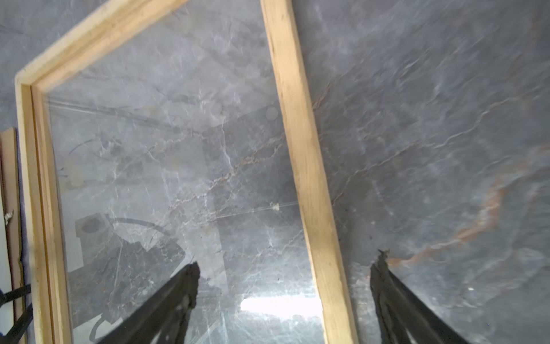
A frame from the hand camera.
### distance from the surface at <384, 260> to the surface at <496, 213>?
around 59 mm

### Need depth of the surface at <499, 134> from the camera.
around 99 mm

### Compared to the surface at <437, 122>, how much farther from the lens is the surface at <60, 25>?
around 127 mm

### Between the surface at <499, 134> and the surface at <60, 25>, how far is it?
around 427 mm

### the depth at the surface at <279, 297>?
around 137 mm

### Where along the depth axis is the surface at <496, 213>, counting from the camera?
around 99 mm

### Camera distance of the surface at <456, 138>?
around 105 mm

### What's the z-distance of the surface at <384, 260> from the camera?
around 116 mm

